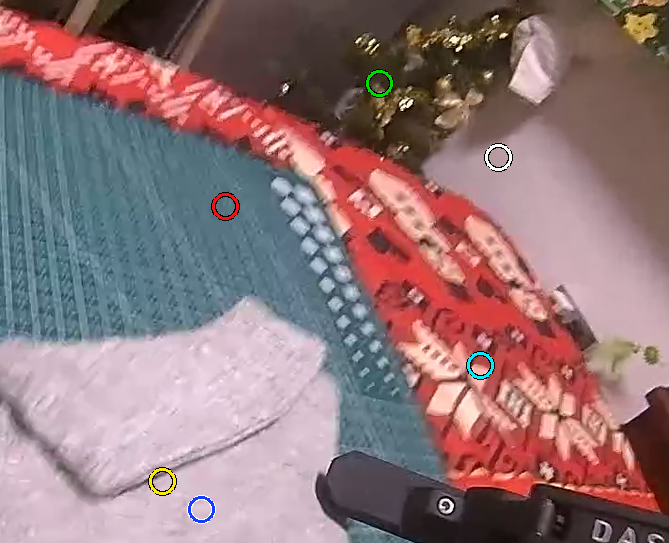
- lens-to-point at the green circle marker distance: 169.8 cm
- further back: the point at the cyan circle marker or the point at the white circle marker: the point at the white circle marker
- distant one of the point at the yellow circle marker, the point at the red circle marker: the point at the red circle marker
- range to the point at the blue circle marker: 17.8 cm
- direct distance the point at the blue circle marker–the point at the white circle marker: 158.8 cm
